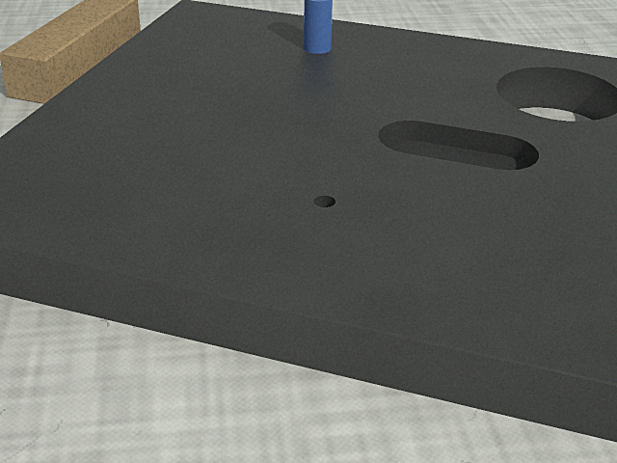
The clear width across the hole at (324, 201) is 0.7 cm.
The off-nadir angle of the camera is 56°.
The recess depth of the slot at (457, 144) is 0.8 cm.
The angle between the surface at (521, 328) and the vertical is 90°.
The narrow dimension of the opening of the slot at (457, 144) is 2.5 cm.
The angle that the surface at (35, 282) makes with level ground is 90°.
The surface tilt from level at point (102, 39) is 90°.
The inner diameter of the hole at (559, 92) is 4.8 cm.
